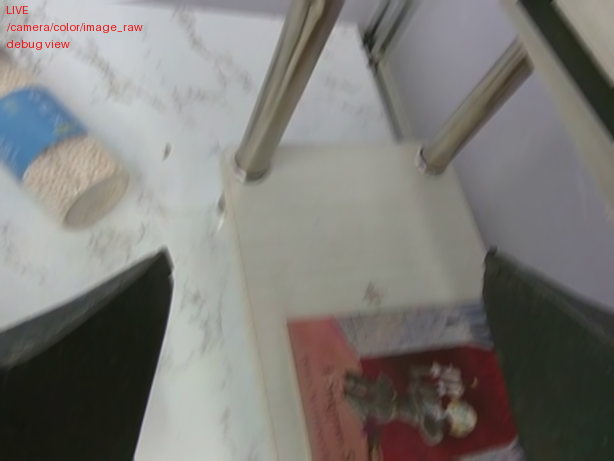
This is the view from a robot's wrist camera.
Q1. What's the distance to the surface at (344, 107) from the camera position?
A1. About 55.4 cm

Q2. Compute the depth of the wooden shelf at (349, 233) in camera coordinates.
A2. About 40.7 cm

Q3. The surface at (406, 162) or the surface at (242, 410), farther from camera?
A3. The surface at (406, 162)

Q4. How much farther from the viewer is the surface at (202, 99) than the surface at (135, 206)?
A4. About 6.8 cm

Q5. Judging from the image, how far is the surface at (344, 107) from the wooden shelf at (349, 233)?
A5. About 19.5 cm

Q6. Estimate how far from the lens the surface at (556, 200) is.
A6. About 43.1 cm

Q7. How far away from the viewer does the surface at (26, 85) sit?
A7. About 39.5 cm

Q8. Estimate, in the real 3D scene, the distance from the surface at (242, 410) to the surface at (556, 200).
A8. About 28.8 cm

